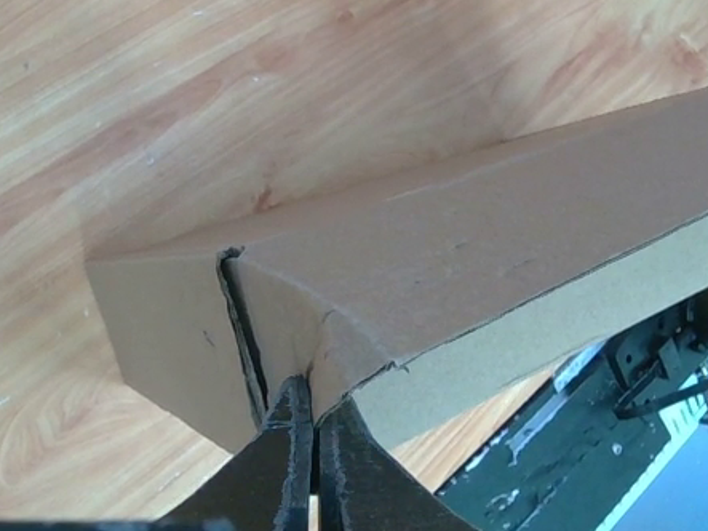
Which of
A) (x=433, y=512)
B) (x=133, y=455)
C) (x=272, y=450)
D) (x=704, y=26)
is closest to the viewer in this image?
(x=433, y=512)

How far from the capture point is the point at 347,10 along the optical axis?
0.375 metres

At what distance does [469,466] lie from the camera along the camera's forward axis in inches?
16.80

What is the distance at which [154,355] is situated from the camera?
0.830 ft

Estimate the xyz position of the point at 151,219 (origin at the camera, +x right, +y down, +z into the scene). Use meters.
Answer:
(-0.096, -0.021, 0.323)

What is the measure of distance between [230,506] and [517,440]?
1.299 feet

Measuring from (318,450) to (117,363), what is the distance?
23.7 centimetres

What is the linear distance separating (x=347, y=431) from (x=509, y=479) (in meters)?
0.367

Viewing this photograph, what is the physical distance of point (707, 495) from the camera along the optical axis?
0.554 m

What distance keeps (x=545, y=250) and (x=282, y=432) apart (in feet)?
0.247

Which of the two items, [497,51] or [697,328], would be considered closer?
[497,51]

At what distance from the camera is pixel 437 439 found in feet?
1.362

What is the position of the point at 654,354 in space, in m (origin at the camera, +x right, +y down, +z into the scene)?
(0.214, 0.064, 0.500)

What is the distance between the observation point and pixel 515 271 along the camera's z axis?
0.472 feet

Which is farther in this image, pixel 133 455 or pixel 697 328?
pixel 697 328

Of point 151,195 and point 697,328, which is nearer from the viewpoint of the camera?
point 151,195

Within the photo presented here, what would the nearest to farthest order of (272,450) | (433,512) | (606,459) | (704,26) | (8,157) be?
(433,512), (272,450), (8,157), (606,459), (704,26)

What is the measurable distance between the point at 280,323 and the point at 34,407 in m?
0.199

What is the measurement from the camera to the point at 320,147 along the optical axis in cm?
36.9

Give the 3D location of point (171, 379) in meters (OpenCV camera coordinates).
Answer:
(-0.064, 0.040, 0.239)

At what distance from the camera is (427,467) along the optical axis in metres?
0.411

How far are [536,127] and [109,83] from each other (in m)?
0.264

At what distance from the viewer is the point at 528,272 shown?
5.65 inches
